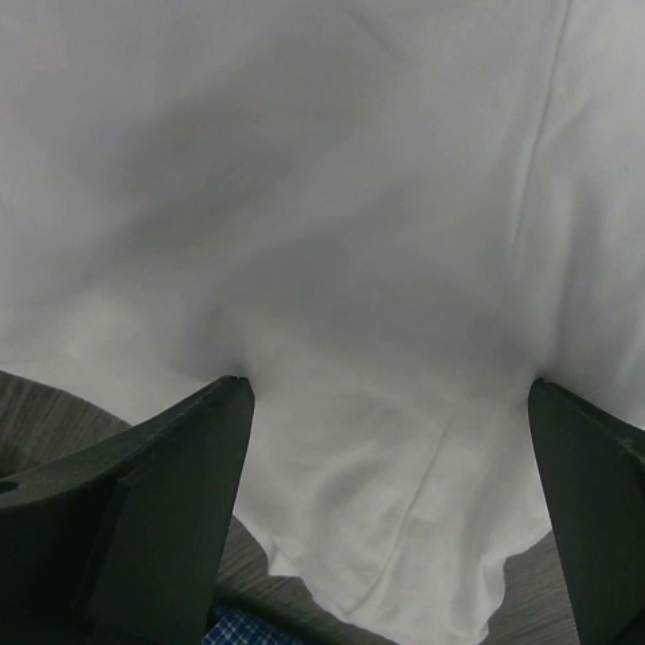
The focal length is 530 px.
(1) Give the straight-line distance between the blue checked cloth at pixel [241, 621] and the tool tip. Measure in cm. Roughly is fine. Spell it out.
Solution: Sixteen centimetres
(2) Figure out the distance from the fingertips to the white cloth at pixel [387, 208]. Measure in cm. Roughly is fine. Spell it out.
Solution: Five centimetres
